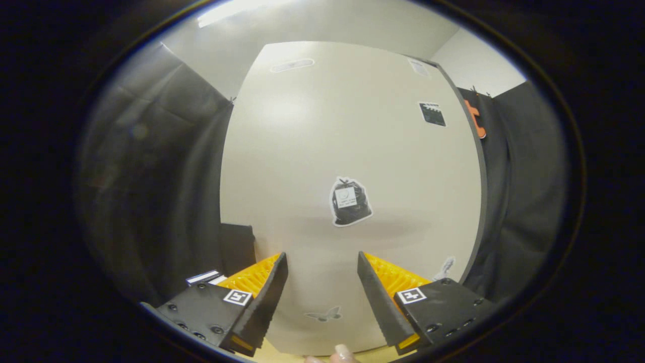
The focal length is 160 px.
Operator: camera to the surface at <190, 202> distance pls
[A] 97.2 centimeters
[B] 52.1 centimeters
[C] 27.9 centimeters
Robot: [B]
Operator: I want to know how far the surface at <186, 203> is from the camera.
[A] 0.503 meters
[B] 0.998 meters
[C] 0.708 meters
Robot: [A]
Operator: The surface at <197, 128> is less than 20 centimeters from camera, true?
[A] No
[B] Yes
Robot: [A]
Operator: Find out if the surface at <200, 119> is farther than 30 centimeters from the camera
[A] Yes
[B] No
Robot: [A]
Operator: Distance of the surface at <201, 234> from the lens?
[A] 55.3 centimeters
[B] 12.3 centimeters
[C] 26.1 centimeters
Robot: [A]
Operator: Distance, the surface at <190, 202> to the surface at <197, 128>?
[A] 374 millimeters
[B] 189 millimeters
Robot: [A]
